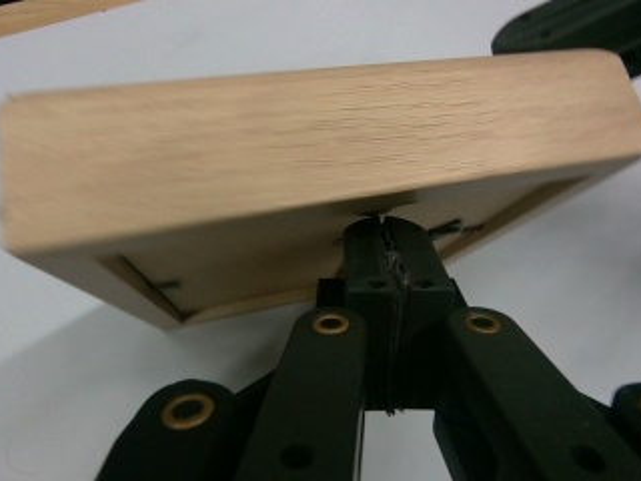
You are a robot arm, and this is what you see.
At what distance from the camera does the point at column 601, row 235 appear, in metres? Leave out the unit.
0.221
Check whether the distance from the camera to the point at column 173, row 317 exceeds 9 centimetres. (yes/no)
yes
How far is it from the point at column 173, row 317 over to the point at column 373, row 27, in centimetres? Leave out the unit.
29.3
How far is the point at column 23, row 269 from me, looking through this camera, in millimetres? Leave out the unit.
192
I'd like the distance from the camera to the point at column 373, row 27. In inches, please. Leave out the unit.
13.7
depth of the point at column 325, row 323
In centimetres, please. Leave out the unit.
6.5
